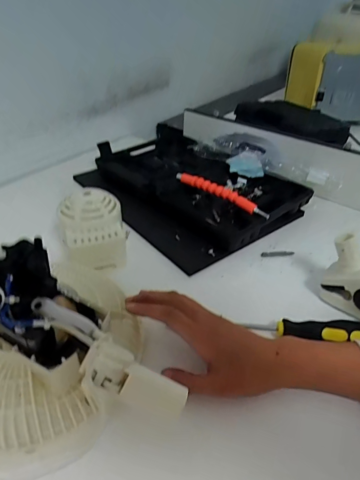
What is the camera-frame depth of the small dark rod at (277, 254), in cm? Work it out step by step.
Opposite edges: (260, 255), (294, 253)
True span parallel to the image plane ≈ 4.9 cm
Apparent span = sqrt((294 - 260)^2 + (255 - 253)^2) = 34 px
Focal length ≈ 360 px
Depth = focal length * true span / apparent span = 360 * 4.9 / 34 = 51.9 cm
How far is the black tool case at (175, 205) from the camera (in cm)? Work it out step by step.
Opposite edges: (98, 144), (284, 225)
True span parallel to the image plane ≈ 35.6 cm
Apparent span = sqrt((284 - 98)^2 + (225 - 144)^2) = 203 px
Depth = focal length * true span / apparent span = 360 * 35.6 / 203 = 63.1 cm
